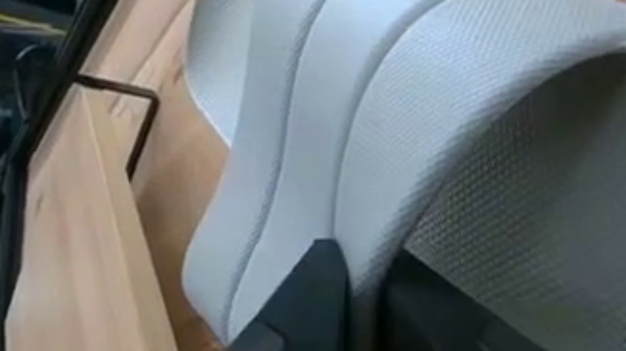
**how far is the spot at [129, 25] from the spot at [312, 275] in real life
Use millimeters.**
~412 mm

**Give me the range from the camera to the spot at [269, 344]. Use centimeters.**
~6.8 cm

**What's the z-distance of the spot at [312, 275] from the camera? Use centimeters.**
~8.8 cm

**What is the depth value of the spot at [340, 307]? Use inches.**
~3.1 in

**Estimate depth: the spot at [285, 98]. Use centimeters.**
~13.7 cm

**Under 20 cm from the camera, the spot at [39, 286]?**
no

